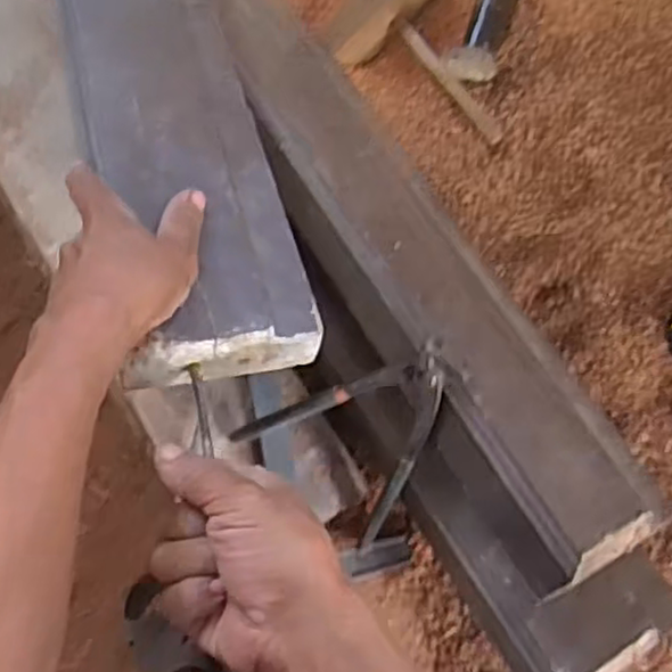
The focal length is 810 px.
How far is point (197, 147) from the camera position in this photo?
557 mm

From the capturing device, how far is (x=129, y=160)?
1.800 feet

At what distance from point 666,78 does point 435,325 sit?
14.01 inches

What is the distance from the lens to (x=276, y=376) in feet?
2.305

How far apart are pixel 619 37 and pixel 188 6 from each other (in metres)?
0.397

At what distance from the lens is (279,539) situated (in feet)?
1.291

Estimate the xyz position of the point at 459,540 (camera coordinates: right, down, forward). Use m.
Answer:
(0.093, 0.154, 0.632)

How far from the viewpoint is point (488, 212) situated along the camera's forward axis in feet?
2.413

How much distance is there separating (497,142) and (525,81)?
0.065m

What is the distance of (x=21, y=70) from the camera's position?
73.7 centimetres

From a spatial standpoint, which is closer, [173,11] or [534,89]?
[173,11]

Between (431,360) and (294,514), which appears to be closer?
(294,514)

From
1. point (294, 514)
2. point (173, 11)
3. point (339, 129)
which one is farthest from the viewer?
point (339, 129)

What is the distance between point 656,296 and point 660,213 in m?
0.075

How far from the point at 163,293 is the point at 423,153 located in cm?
40.0

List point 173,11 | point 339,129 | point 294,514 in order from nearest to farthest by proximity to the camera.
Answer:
point 294,514, point 173,11, point 339,129

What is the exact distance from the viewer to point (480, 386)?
587 mm

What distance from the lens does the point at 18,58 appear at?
0.739 metres

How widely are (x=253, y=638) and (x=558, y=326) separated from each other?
429 millimetres

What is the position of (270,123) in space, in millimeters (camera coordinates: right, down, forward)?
(-56, -181, 676)

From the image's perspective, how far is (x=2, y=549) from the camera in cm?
33.8

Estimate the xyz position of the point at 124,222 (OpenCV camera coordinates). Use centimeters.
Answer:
(-12.9, -6.9, 48.2)
